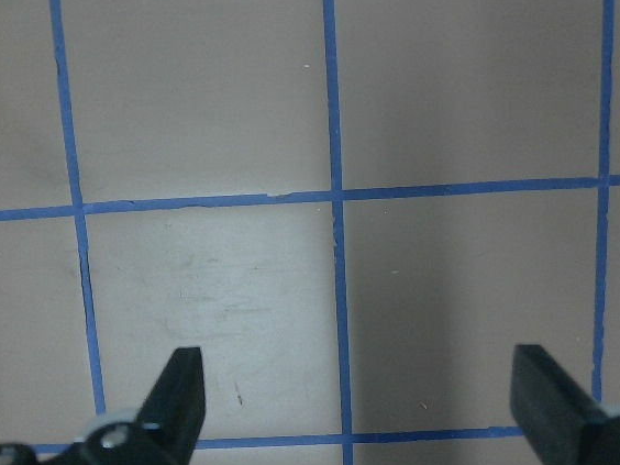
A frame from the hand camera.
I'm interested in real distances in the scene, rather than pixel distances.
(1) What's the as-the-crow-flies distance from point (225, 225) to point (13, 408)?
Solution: 0.279 m
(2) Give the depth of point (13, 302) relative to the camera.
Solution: 0.490 m
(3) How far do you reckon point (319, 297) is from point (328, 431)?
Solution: 0.134 m
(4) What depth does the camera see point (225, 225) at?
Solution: 0.471 m
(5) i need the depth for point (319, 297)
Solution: 0.478 m
